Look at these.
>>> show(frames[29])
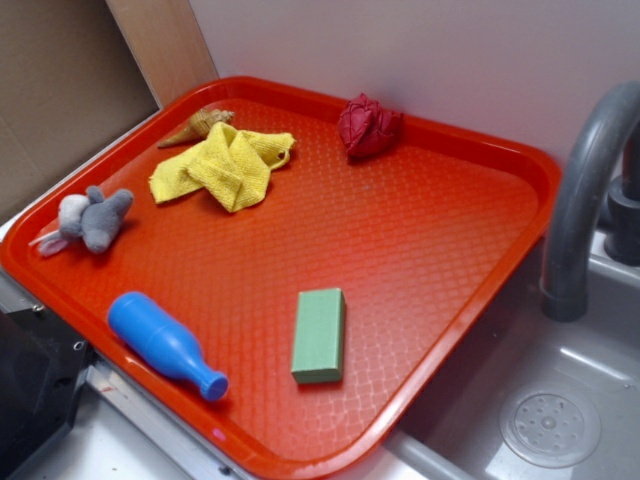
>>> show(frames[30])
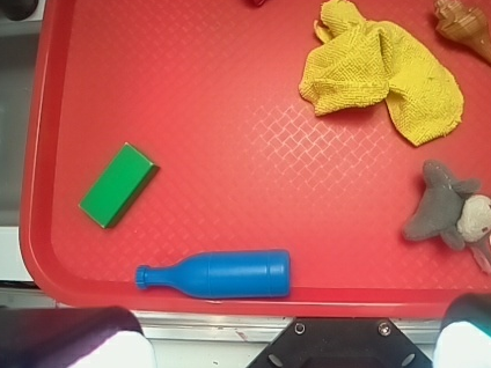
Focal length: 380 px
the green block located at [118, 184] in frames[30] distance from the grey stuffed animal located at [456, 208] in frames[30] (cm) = 25.1
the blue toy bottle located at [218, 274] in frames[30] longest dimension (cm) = 11.4
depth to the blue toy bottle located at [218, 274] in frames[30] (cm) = 26.9
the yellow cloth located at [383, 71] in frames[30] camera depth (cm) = 26.9
